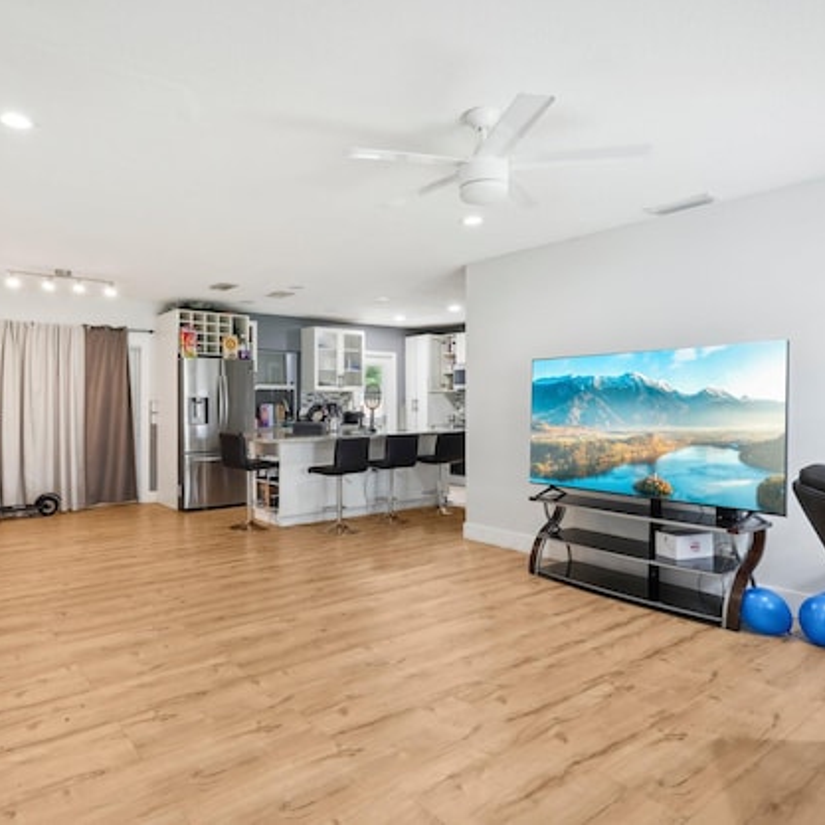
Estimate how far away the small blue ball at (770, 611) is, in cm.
333.8
